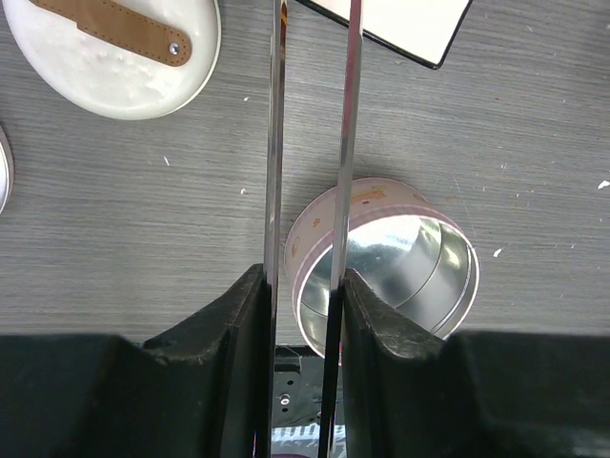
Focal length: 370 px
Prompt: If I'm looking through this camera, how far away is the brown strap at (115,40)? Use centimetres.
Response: 18.5 cm

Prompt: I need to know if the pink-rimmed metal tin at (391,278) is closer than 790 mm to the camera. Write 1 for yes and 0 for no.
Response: 1

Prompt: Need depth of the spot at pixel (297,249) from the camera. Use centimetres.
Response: 26.6 cm

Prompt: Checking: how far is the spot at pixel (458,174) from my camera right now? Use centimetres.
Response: 29.8 cm

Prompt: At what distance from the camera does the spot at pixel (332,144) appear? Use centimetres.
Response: 27.1 cm

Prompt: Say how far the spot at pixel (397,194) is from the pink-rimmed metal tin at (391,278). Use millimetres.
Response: 103 mm

